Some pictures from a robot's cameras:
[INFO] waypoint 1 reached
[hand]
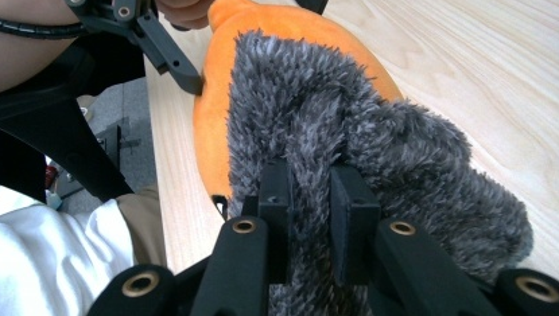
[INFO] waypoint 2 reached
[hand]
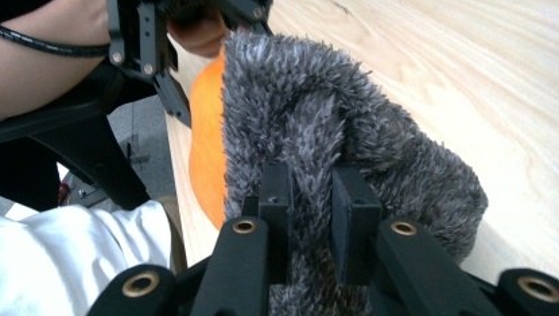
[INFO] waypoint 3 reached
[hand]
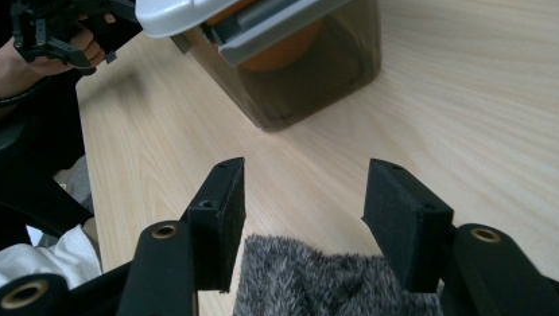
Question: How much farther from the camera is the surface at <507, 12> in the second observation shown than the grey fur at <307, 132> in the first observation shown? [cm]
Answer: 20.4 cm

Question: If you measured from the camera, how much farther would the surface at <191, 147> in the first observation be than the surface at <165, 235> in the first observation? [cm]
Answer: 4.6 cm

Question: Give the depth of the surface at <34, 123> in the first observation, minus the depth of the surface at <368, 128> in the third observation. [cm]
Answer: 13.6 cm

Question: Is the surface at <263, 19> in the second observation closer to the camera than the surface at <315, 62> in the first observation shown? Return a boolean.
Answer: False

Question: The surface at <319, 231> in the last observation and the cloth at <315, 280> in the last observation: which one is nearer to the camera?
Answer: The cloth at <315, 280> in the last observation

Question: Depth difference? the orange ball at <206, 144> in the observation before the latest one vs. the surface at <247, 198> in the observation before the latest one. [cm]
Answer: 7.5 cm

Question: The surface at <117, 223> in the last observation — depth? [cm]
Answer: 27.9 cm

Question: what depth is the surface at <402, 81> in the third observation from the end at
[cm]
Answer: 24.1 cm

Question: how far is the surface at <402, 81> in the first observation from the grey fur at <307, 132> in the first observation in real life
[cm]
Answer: 18.8 cm

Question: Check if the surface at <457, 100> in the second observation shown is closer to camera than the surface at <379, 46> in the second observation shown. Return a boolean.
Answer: True

